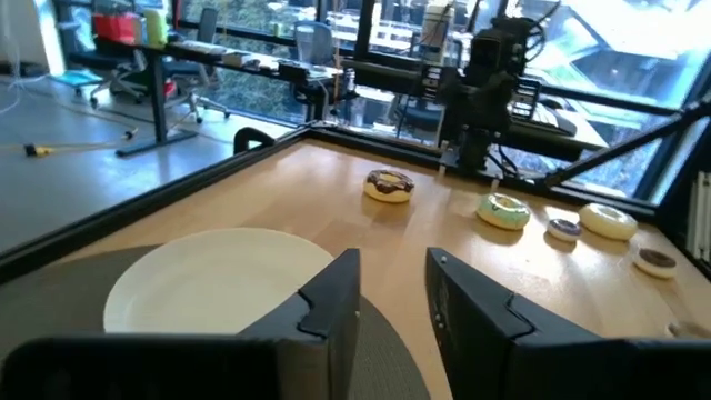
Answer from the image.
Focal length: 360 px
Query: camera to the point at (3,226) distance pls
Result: About 171.3 cm from the camera.
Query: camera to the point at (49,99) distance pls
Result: About 351.0 cm from the camera.
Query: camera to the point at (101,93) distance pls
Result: About 382.1 cm from the camera.
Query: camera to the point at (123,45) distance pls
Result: About 226.4 cm from the camera.
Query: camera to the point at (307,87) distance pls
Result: About 212.6 cm from the camera.
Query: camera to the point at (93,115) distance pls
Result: About 332.5 cm from the camera.
